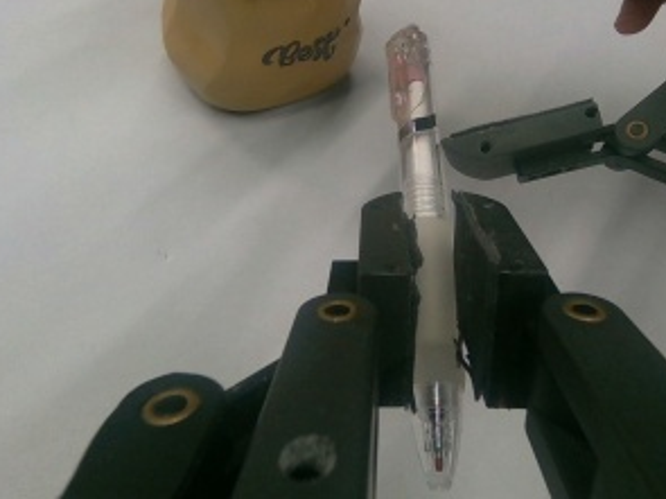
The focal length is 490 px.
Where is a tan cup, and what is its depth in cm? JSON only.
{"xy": [260, 12], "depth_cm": 17.2}
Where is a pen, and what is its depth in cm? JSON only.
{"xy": [436, 375], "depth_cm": 8.6}
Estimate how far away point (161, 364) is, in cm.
15.4
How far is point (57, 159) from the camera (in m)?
0.186
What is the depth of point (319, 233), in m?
0.189
